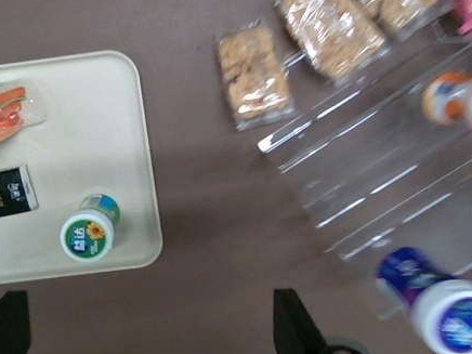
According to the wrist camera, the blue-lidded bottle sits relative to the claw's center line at 0.079 meters down.
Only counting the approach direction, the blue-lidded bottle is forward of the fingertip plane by 0.128 meters.
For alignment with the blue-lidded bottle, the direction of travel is right.
